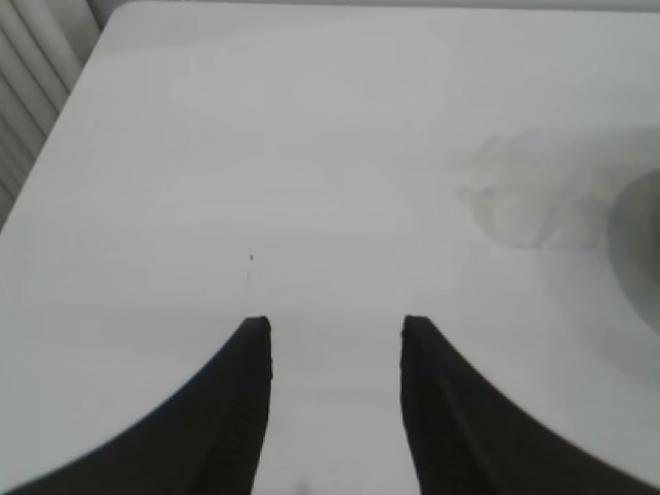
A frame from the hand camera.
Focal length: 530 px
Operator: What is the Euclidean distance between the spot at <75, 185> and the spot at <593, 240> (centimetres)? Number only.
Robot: 42
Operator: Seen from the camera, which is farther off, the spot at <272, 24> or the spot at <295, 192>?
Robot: spot at <272, 24>
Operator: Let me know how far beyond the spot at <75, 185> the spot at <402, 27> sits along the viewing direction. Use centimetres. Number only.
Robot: 14
